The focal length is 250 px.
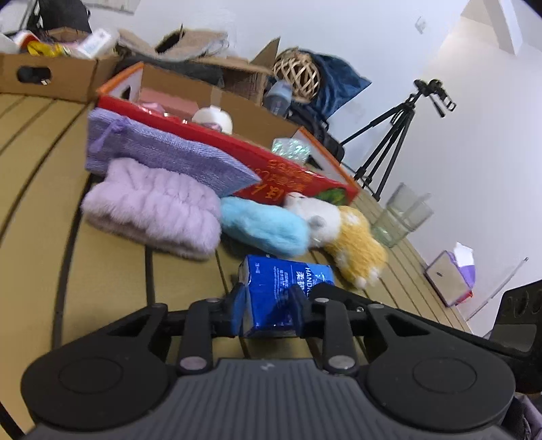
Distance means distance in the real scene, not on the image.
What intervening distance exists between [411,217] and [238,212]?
347 millimetres

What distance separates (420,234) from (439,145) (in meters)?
0.771

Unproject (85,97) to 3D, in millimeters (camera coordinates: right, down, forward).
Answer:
(-270, -191, 262)

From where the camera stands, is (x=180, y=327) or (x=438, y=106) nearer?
(x=180, y=327)

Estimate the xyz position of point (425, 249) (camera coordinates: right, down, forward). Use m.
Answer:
(1.323, 0.185, 1.830)

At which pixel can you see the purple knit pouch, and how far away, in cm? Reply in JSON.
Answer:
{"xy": [159, 149], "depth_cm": 16.2}

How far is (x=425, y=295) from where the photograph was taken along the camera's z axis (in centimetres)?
37.8

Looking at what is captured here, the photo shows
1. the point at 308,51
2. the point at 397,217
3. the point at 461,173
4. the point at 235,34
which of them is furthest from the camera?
the point at 461,173

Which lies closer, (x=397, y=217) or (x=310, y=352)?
(x=310, y=352)

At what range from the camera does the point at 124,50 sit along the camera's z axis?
1.192 ft

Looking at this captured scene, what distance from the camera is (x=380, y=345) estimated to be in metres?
0.071

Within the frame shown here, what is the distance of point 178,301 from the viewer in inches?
6.10

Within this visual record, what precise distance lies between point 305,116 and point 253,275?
0.526 m

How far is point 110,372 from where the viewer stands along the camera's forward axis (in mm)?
48

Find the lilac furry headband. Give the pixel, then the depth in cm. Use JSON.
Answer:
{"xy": [155, 206], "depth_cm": 15.3}

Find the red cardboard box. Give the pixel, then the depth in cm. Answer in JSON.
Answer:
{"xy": [298, 176], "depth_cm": 27.4}

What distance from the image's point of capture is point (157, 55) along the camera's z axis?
37.5 cm

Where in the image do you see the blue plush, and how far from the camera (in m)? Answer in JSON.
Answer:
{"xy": [265, 225], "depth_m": 0.193}

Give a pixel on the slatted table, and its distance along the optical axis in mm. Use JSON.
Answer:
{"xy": [111, 281], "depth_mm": 136}

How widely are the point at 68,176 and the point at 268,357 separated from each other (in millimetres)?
223

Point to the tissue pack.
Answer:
[283, 294]

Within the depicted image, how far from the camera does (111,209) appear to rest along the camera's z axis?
0.141 metres

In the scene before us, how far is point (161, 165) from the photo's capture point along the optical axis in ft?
0.563
